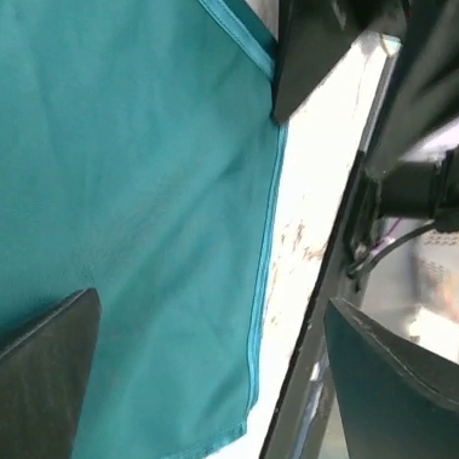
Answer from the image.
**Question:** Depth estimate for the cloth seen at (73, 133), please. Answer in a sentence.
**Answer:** From the look of it, the cloth seen at (73, 133) is 15.9 centimetres from the camera.

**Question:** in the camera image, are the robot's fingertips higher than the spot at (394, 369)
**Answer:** Yes.

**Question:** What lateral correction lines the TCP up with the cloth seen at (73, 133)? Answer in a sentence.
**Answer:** I need to move sideways to line up with the cloth seen at (73, 133), and the move is 4.6 centimetres to the left.

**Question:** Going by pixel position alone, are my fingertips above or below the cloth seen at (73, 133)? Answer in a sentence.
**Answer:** The fingertips appear below the cloth seen at (73, 133) in the frame.

